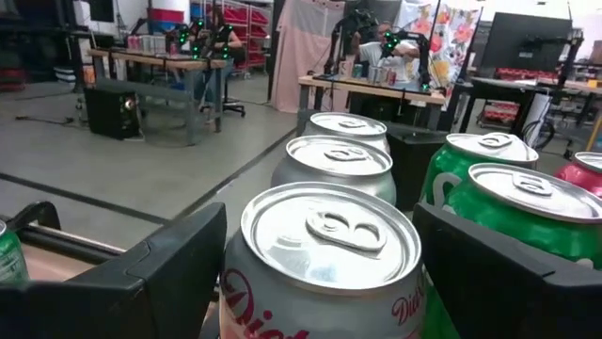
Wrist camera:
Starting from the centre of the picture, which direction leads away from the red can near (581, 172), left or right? Left.
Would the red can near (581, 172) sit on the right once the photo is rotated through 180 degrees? No.
